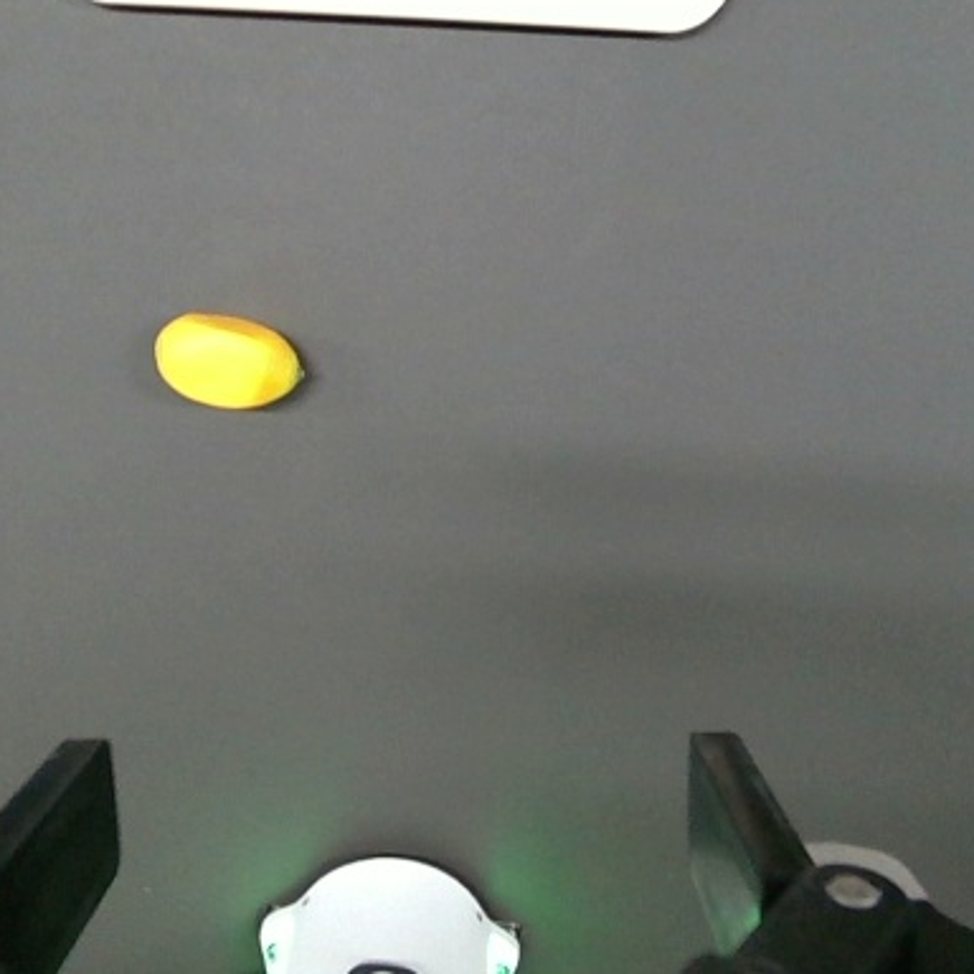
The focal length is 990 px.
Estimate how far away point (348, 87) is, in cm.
54.5
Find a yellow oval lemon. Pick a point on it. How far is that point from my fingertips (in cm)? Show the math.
Where the fingertips would meet: at (393, 739), depth ≈ 16.3 cm
Yellow oval lemon: at (227, 363), depth ≈ 56.7 cm
Ahead = object depth - fingertip depth = 56.7 - 16.3 = 40.4 cm
Right of the fingertips ≈ -12.6 cm
Down from the fingertips ≈ -8.7 cm
Straight-line distance = √(ahead² + right² + down²) = √(40.4² + (-12.6)² + (-8.7)²) = 43.2 cm
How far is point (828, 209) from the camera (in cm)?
56.1
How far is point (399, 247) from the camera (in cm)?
57.0
